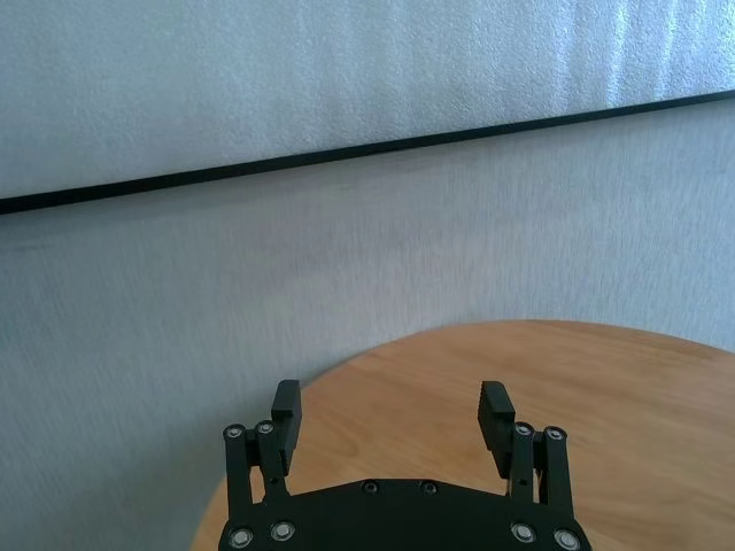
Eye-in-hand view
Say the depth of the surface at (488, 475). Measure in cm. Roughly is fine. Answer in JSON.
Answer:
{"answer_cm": 37}
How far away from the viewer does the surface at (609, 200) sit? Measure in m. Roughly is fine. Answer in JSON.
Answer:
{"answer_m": 0.66}
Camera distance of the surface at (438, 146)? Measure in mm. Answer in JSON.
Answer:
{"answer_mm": 513}
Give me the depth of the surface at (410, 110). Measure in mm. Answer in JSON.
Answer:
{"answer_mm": 462}
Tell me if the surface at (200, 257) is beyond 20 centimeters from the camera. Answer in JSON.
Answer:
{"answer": true}
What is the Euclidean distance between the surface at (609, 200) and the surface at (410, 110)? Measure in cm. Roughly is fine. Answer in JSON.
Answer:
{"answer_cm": 37}
